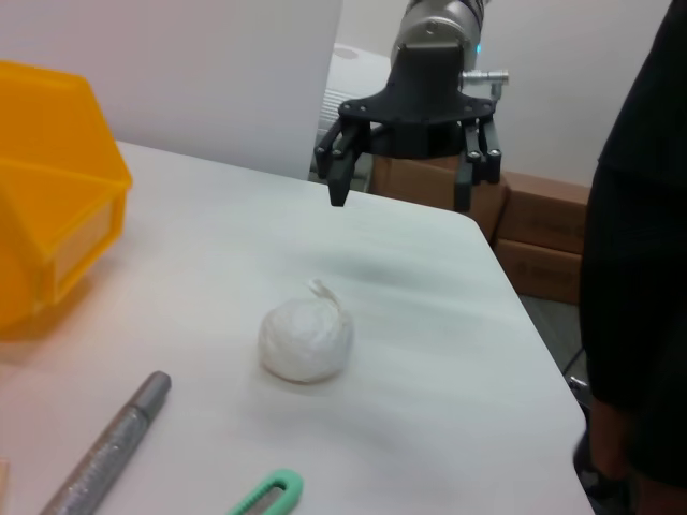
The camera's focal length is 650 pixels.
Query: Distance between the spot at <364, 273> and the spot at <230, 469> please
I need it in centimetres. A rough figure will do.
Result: It's about 27 centimetres.
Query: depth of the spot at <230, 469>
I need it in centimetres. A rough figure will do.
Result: Estimated at 29 centimetres.
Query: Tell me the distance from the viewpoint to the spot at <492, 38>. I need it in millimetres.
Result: The camera is 2753 millimetres from the spot at <492, 38>.
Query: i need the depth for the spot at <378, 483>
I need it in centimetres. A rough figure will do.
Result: The spot at <378, 483> sits about 30 centimetres away.
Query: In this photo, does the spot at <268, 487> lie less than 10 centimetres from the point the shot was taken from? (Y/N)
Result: N.
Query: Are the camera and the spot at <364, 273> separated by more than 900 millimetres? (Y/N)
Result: N.
